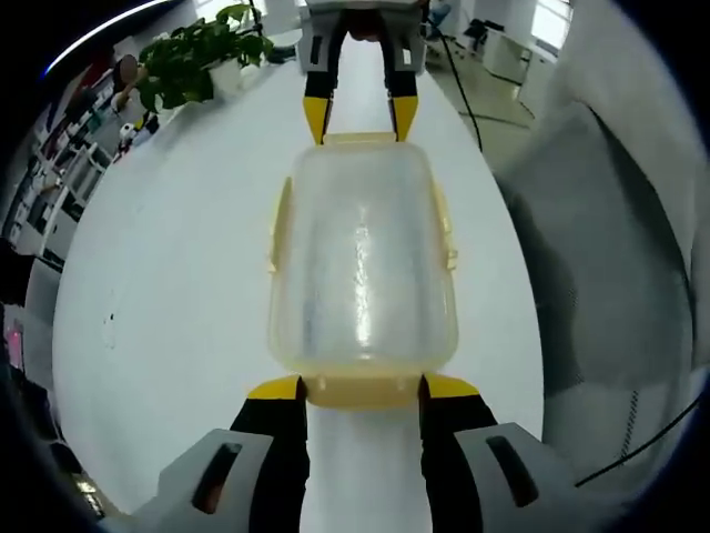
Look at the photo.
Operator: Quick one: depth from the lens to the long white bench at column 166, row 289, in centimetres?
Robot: 22 cm.
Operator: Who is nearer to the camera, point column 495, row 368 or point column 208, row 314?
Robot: Point column 495, row 368.
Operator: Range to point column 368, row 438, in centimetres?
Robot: 16 cm.
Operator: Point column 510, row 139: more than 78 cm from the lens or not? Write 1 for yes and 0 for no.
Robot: 1
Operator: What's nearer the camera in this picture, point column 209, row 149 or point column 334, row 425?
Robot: Point column 334, row 425.
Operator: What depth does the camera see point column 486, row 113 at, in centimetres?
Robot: 166 cm.
